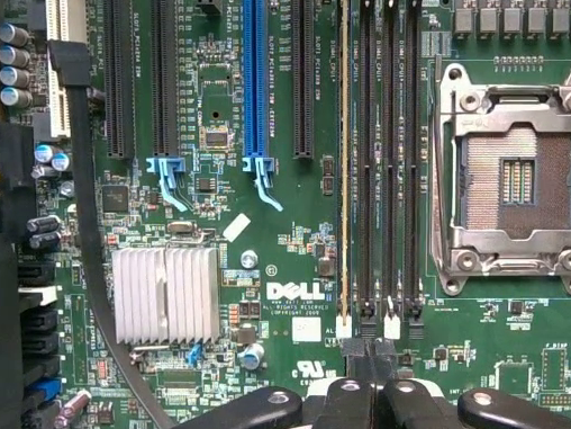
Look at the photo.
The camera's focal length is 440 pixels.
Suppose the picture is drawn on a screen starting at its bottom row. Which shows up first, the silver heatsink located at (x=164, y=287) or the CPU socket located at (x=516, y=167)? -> The silver heatsink
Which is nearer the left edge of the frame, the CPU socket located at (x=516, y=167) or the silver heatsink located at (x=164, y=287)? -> The silver heatsink
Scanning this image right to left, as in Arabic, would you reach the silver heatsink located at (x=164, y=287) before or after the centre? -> After
